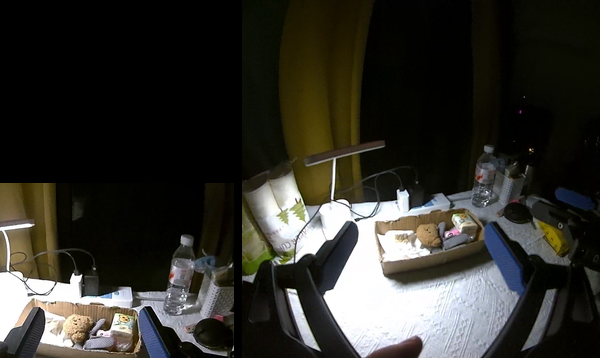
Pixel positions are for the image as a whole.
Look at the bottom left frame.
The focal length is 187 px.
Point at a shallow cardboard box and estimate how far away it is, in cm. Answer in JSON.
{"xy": [103, 357], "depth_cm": 31.5}
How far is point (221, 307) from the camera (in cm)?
41.8
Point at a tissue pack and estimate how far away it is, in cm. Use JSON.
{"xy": [124, 323], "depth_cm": 36.5}
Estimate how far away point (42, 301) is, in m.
0.442
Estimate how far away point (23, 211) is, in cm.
61.8
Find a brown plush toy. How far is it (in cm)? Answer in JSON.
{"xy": [77, 327], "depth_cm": 37.4}
